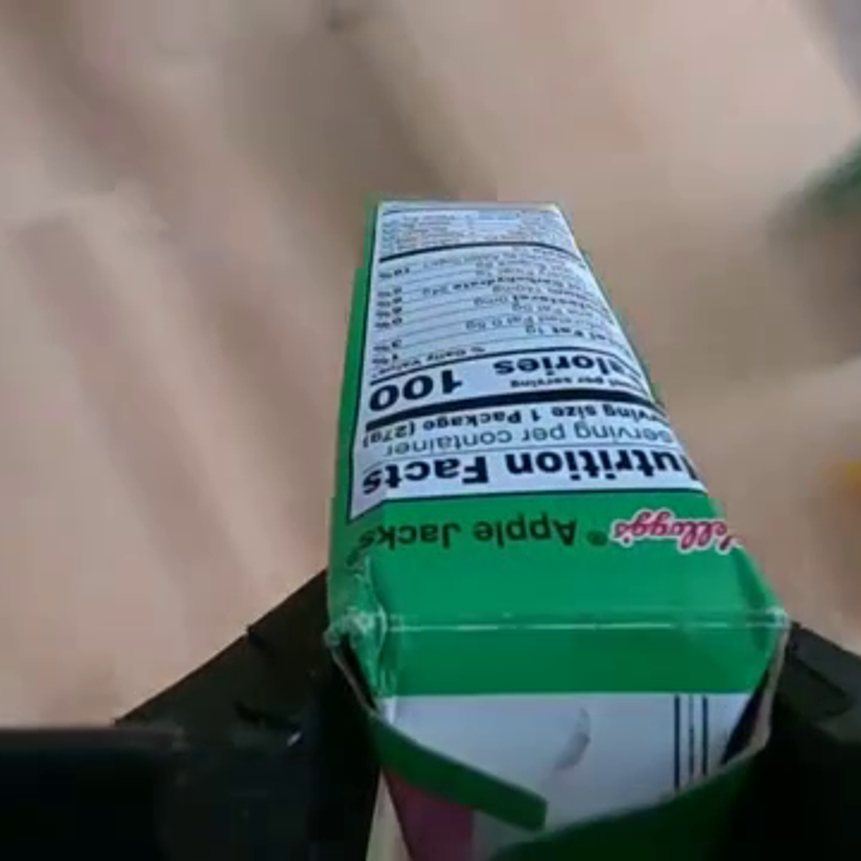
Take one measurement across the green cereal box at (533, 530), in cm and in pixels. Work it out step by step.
Real size: about 3.6 cm
Endpoints: (333, 530), (730, 530)
Size in pixels = 730 - 333 = 397 px
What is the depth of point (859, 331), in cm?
33.0
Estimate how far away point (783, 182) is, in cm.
34.0
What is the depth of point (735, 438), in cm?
32.2
